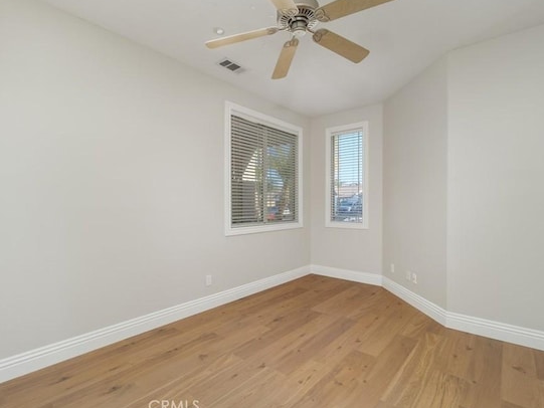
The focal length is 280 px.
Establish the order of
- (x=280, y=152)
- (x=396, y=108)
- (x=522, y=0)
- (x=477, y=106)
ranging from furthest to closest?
1. (x=280, y=152)
2. (x=396, y=108)
3. (x=477, y=106)
4. (x=522, y=0)

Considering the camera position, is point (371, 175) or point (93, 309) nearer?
point (93, 309)

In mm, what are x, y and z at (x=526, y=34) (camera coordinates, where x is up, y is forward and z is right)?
(1462, 2321, 2198)

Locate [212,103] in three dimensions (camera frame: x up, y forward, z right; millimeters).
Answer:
(1195, 3323, -694)

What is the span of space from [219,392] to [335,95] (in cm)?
360

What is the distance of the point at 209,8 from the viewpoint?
2.15 m

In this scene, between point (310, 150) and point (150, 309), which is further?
point (310, 150)

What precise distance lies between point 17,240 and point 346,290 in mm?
3525

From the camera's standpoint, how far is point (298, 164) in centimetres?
468

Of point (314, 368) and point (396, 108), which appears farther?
point (396, 108)

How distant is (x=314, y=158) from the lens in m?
4.84

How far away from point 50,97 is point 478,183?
3.69 metres

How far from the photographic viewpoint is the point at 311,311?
10.6 ft

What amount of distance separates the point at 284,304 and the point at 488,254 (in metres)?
2.19

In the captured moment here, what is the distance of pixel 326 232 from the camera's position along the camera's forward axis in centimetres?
472

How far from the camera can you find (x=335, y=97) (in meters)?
3.92

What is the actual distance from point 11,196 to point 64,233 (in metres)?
0.42

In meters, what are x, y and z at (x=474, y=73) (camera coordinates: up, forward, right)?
(1.23, 2.57, 1.92)

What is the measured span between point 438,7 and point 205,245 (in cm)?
308

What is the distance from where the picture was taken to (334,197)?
4.66m

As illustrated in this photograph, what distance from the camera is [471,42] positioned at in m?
2.53

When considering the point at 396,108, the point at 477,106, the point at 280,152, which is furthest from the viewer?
the point at 280,152

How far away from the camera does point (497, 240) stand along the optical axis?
2473 millimetres
